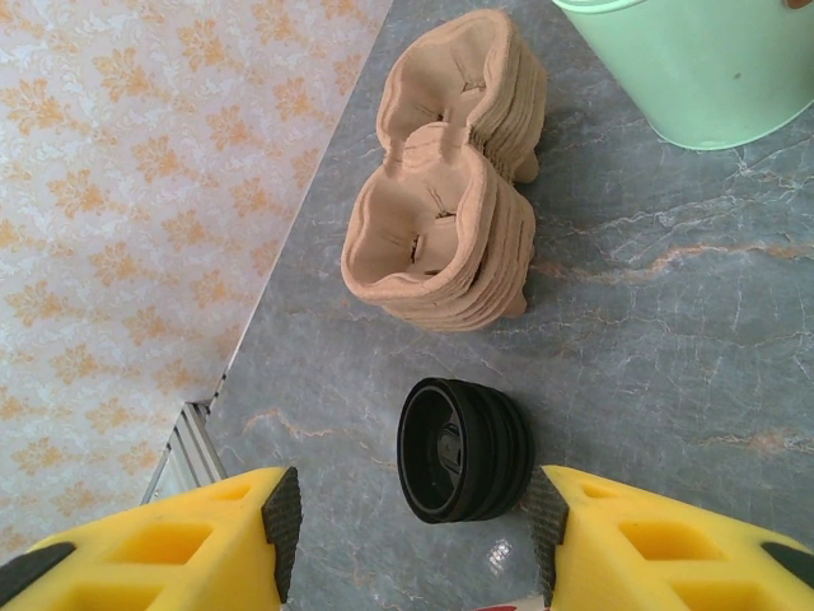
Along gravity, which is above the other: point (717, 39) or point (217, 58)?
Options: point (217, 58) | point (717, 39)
point (217, 58)
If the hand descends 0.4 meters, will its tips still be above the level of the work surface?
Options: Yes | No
No
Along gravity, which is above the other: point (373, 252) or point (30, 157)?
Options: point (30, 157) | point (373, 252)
point (30, 157)
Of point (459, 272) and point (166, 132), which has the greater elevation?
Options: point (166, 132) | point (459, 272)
point (166, 132)
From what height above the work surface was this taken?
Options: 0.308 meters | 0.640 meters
0.308 meters
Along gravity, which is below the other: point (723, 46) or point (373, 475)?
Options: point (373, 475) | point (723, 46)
point (373, 475)
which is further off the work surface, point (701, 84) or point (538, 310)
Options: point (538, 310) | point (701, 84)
point (701, 84)
